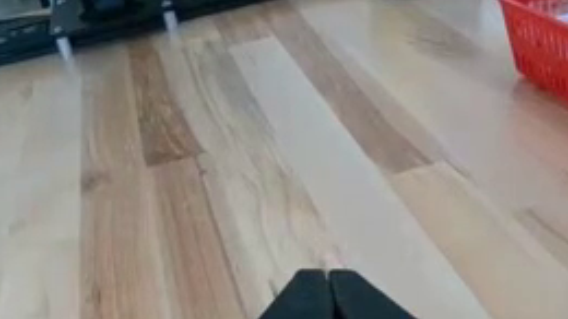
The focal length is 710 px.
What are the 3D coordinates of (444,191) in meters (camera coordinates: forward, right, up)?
(0.388, 0.087, -0.017)

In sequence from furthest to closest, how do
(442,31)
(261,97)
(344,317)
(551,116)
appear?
1. (442,31)
2. (261,97)
3. (551,116)
4. (344,317)

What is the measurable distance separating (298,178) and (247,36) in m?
0.267

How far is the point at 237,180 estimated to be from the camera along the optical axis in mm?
431

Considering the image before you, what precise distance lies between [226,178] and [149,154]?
74 mm

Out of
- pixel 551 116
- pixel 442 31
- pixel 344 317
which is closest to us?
pixel 344 317

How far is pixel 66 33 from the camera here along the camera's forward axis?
27.20 inches

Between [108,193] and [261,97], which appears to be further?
[261,97]

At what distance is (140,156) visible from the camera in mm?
480

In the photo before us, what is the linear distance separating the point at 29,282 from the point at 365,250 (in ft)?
0.590

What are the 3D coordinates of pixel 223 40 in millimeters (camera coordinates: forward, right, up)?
(654, -56, 109)

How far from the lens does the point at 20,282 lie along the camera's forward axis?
375 mm

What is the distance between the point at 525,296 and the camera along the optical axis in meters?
0.309

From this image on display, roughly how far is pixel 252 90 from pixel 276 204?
164 millimetres

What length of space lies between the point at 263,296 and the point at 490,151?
16.8 centimetres

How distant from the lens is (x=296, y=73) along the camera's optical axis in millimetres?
561

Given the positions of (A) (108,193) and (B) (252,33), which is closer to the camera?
(A) (108,193)

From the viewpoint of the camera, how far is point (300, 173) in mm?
427

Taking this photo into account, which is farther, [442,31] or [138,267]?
[442,31]

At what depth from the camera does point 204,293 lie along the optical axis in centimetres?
34.3

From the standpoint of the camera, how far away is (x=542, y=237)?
34.2 centimetres

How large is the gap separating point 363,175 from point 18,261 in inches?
7.97

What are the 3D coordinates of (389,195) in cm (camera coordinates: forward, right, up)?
(39.2, 5.8, -2.0)
